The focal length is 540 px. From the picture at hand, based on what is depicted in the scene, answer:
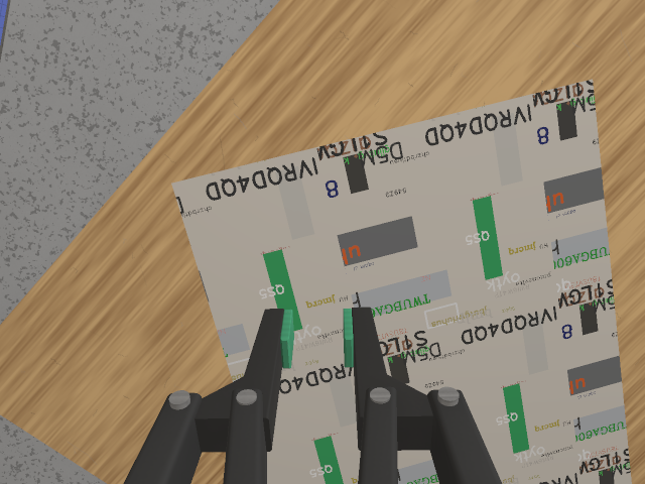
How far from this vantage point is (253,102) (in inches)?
9.78

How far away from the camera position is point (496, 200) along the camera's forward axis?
273 mm

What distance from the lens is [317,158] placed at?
258mm

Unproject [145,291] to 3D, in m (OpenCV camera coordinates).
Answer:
(-0.086, 0.024, 0.264)

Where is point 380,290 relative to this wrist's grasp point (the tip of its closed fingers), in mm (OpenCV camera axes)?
(31, 1, 119)

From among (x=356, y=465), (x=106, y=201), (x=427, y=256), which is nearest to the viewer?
(x=106, y=201)

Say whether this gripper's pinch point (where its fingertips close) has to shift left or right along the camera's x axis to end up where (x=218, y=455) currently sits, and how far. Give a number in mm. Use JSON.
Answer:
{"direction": "left", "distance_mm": 55}

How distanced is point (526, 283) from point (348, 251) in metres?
0.098

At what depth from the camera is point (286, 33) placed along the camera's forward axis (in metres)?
0.243

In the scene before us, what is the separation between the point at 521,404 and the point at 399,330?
8.7 centimetres

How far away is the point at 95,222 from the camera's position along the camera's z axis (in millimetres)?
253

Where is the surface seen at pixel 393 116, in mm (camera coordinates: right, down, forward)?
(34, -60, 257)

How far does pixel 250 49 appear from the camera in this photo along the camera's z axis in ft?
0.797

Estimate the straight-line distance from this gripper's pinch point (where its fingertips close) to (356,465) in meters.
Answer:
0.175

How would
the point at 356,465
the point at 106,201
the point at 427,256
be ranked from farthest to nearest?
the point at 356,465, the point at 427,256, the point at 106,201

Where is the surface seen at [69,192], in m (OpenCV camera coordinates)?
(-0.117, -0.023, 0.250)

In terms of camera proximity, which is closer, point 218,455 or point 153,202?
point 153,202

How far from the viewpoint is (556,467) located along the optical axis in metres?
0.317

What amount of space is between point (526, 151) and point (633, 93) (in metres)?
0.060

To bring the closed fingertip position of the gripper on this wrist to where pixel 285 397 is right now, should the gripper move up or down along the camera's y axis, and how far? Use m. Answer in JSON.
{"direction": "down", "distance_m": 0.059}

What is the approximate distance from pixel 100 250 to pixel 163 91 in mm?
81

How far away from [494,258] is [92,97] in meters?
0.210

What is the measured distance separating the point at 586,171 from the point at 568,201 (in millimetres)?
17

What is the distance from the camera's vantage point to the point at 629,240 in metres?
0.287

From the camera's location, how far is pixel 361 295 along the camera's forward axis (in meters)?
0.277

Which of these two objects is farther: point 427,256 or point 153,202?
point 427,256
